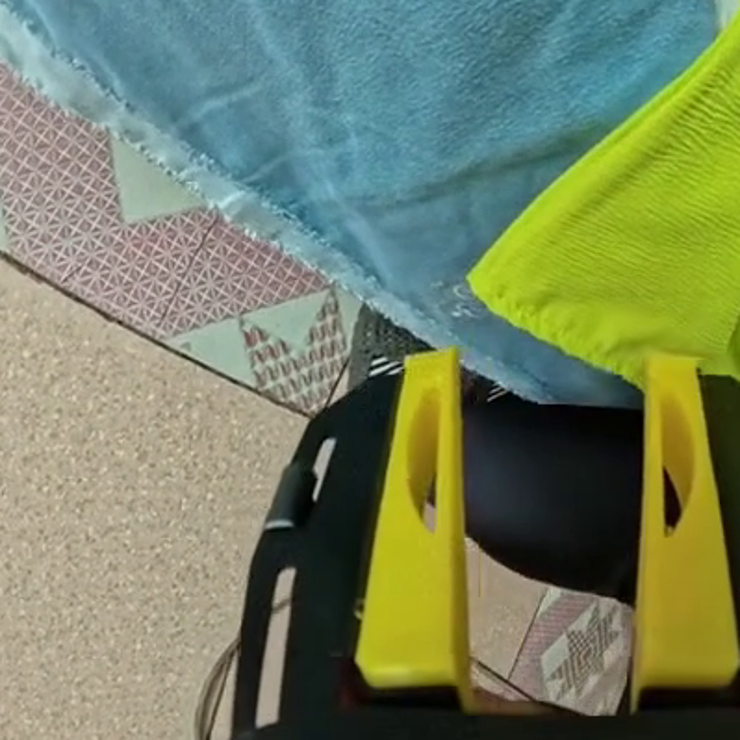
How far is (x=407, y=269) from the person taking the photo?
0.33 metres

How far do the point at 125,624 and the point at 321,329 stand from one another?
1.531ft

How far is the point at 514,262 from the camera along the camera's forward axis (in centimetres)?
19.9

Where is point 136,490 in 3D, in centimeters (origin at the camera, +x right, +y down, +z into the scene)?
(-28.9, 13.9, 60.8)

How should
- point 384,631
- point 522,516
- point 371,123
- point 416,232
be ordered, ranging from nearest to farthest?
point 384,631 < point 371,123 < point 416,232 < point 522,516

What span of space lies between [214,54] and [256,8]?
5.2cm

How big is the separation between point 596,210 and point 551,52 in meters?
0.06

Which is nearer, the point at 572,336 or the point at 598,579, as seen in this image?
the point at 572,336

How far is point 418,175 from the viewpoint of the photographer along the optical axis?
21.3 centimetres

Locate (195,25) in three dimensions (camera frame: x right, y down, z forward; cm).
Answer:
(-8.5, -14.3, 19.5)

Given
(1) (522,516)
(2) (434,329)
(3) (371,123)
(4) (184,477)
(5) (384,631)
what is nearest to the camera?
(5) (384,631)

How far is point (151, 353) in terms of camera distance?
60.0 centimetres

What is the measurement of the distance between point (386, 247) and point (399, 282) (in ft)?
0.18

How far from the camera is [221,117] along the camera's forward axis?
0.866ft

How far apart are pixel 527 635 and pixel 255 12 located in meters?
1.15

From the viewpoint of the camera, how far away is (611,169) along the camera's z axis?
14.6cm

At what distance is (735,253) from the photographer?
15.7 centimetres

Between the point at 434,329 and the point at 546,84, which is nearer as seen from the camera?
the point at 546,84

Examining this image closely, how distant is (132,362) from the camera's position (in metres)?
0.59

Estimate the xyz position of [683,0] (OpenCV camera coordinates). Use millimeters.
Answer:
(79, -107, 105)

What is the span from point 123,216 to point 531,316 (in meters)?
0.51

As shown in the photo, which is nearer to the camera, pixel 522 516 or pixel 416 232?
pixel 416 232

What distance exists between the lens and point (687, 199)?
14.6 centimetres
